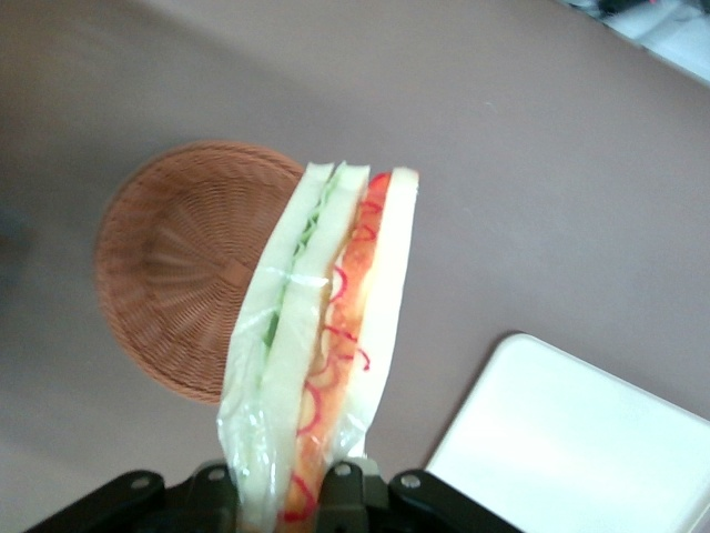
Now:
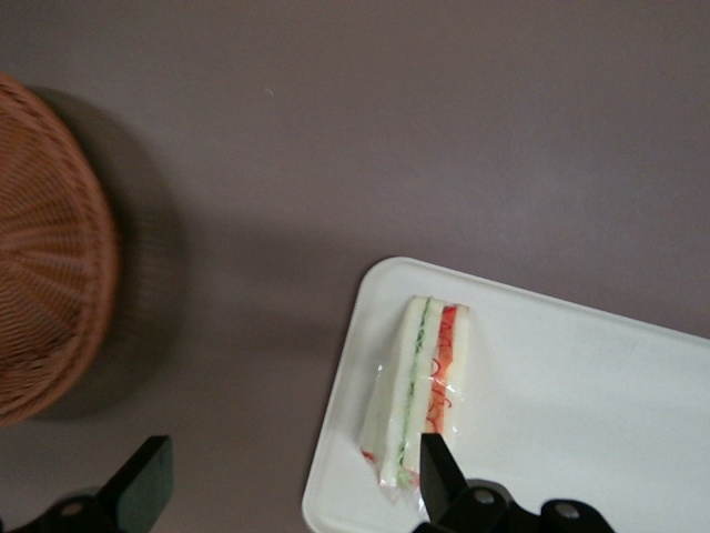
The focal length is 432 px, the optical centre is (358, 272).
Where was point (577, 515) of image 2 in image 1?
on the gripper
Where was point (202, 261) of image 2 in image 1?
hidden
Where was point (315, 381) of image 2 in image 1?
[449, 401]
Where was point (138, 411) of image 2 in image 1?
hidden
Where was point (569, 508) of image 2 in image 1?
on the gripper
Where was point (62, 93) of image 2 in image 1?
hidden
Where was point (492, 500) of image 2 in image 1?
on the gripper
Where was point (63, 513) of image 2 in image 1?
on the gripper
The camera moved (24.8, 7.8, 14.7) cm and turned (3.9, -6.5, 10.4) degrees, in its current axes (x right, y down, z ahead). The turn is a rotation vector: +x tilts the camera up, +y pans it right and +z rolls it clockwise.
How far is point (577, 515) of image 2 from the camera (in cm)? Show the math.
In image 1: it moves with the camera, so can't triangulate
Estimated depth ≈ 9.4 cm
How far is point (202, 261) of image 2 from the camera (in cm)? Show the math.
In image 1: hidden, so can't triangulate
Estimated depth ≈ 36.9 cm
